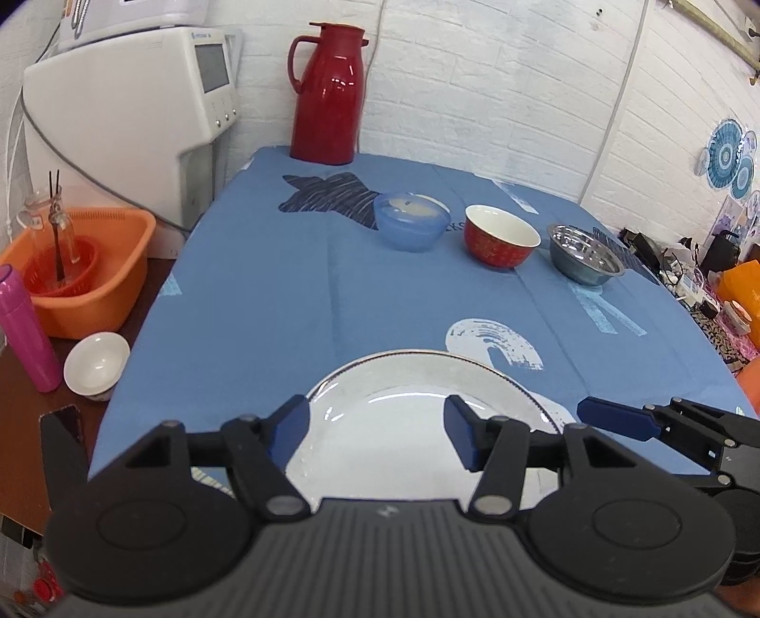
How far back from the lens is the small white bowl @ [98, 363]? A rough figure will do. ~15 in.
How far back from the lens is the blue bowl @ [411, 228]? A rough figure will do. ~16 in.
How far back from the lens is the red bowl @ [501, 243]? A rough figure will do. ~16 in.
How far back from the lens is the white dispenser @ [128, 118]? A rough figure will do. ~16 in.
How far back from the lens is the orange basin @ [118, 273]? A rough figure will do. ~16 in.
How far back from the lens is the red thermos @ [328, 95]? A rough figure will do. ~23 in.
